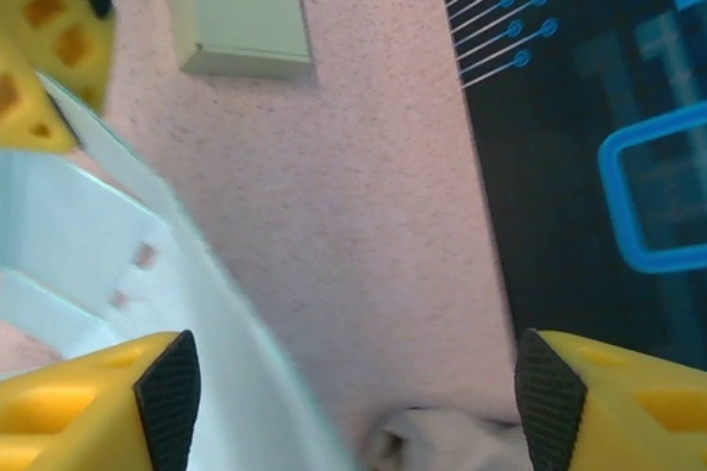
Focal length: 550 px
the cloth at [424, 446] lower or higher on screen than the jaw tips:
lower
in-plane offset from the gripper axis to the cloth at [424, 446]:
right by 5.6 centimeters / down by 32.1 centimeters
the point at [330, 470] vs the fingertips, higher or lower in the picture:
lower
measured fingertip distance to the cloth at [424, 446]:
38.9 centimeters
